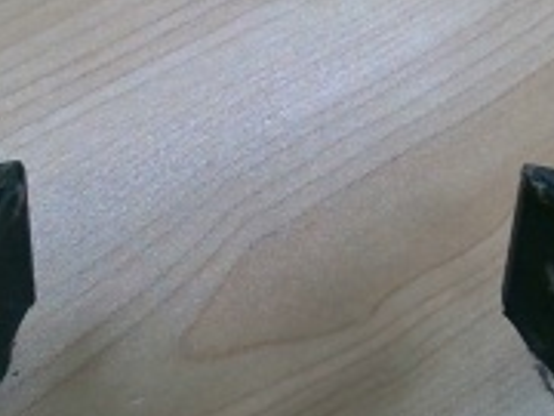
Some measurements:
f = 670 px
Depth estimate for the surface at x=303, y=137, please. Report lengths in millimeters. 134mm
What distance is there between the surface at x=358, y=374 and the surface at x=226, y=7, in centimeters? 8.0cm
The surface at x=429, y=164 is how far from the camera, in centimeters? 13.5cm
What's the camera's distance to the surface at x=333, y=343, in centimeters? 11.9cm
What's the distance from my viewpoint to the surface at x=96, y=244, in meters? 0.119m
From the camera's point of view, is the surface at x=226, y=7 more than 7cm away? Yes
